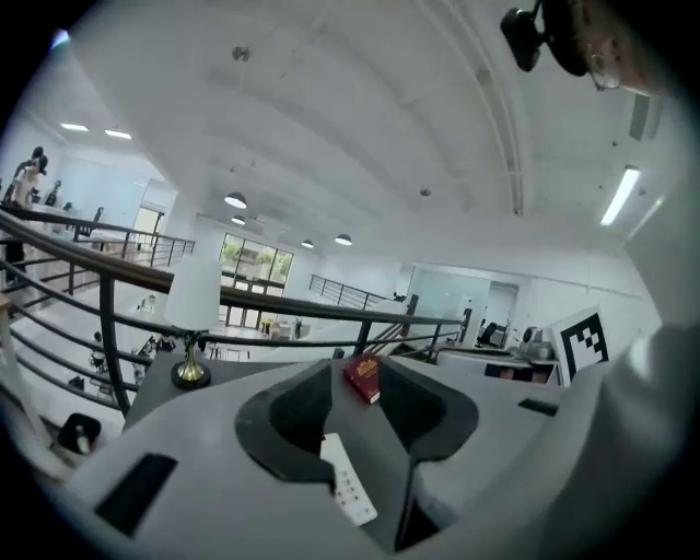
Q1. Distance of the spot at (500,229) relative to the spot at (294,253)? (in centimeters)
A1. 726.7 centimeters

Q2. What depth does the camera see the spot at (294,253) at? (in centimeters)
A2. 718.7 centimeters

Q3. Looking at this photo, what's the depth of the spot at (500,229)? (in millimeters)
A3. 2748 millimeters

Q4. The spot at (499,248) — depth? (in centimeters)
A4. 271.4 centimeters

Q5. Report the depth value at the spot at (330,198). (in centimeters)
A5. 473.9 centimeters

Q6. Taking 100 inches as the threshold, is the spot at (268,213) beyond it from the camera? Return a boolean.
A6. true

